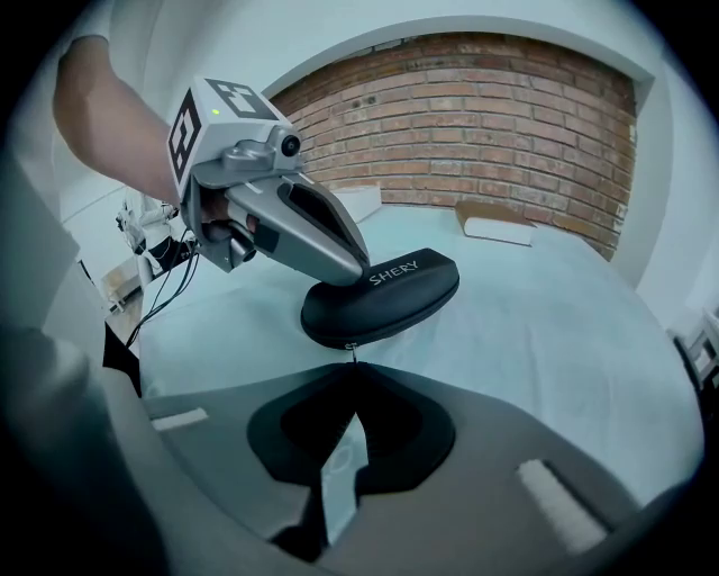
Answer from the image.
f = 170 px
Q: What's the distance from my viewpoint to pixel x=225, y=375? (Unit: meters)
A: I'd estimate 0.126 meters.
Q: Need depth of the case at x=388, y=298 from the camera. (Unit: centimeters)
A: About 12.4 centimeters.
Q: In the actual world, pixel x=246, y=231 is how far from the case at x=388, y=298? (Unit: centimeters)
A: roughly 11.0 centimeters
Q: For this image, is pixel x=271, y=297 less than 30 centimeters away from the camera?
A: Yes
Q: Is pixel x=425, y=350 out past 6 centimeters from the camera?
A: Yes
